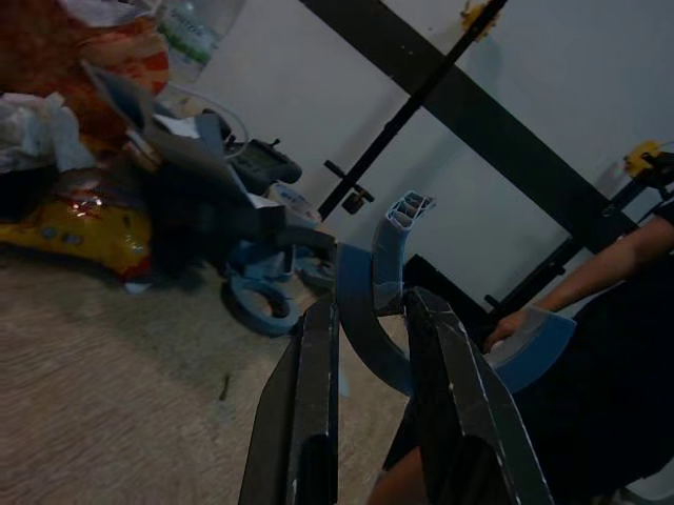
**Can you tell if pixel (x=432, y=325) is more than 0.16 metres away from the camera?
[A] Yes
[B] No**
B

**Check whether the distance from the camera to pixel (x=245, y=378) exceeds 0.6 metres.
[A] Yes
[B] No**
B

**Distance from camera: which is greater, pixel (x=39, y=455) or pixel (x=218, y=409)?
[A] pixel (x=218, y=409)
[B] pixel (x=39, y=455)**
A

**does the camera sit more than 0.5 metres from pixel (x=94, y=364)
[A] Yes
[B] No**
B

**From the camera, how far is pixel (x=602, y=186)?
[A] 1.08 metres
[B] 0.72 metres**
A

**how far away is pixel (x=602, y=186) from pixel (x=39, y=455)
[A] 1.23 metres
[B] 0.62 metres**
A

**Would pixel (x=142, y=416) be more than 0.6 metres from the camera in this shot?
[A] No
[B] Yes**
A

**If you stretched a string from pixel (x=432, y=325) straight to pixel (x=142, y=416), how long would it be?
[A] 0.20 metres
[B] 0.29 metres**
A

